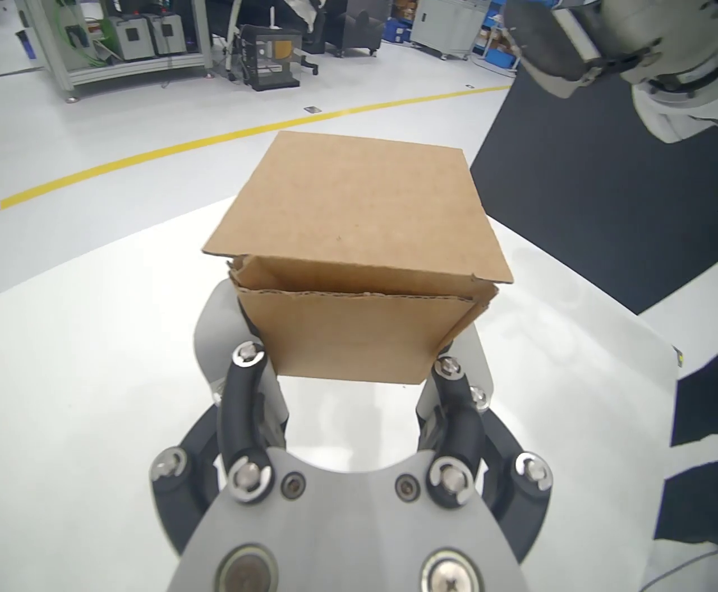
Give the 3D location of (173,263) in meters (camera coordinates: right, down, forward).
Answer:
(-0.203, -0.041, 0.301)

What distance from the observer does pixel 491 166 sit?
35.03 inches

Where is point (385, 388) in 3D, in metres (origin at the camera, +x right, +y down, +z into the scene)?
(0.034, 0.085, 0.254)

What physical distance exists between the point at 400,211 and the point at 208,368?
8.0 cm

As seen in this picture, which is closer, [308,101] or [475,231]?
[475,231]

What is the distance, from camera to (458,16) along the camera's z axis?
414.7cm

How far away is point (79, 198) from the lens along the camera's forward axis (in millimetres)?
1208

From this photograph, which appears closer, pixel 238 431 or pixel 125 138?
pixel 238 431

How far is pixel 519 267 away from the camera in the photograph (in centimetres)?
38.4

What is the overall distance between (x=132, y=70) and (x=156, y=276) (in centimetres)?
284.1

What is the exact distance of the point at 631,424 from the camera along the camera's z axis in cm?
26.3

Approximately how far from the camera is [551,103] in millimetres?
691

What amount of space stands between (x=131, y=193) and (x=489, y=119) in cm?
345.3

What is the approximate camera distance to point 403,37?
4.846 meters

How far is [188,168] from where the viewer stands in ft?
4.791

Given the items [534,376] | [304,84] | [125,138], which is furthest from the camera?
[304,84]

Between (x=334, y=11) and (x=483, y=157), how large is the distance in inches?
150.18

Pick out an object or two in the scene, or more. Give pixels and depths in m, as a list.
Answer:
- carton (359, 252): 0.075 m
